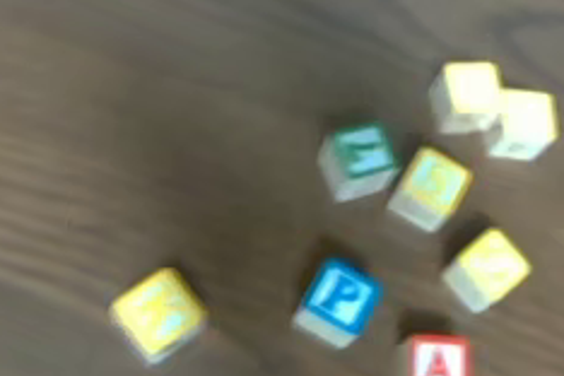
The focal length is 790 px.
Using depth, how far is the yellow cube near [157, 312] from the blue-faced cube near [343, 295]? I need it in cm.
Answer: Approx. 9 cm
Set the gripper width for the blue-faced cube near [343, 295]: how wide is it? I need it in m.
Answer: Approx. 0.03 m
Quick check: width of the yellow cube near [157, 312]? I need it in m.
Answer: Approx. 0.04 m
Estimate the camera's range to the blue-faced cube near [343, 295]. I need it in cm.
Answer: Approx. 39 cm
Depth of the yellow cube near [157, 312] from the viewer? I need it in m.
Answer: Approx. 0.36 m
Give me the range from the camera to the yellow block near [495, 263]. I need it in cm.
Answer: Approx. 41 cm
